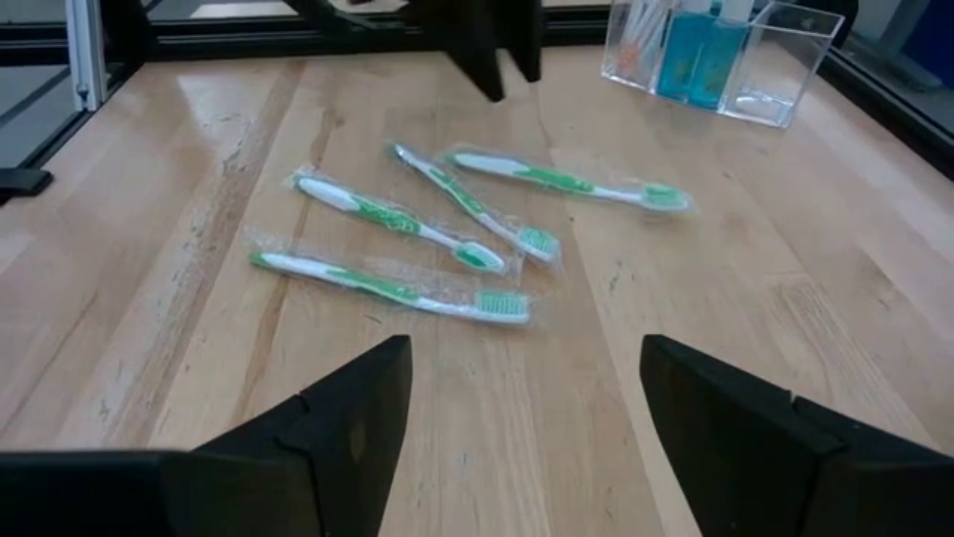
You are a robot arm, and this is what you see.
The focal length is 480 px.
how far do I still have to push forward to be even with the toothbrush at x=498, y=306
0.157m
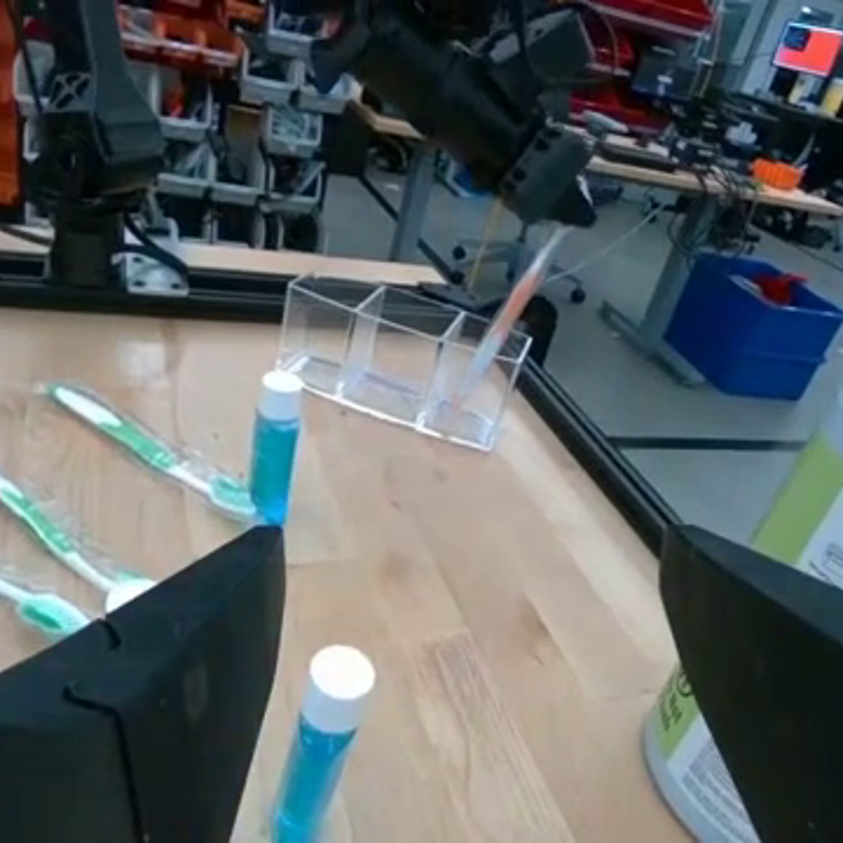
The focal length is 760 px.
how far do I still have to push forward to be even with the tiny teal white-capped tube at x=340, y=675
0.112m
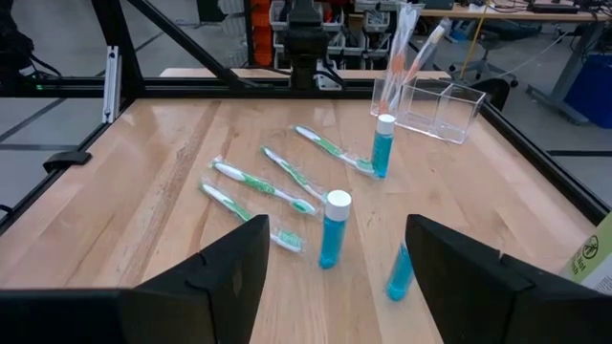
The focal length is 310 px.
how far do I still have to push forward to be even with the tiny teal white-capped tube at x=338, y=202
0.158m
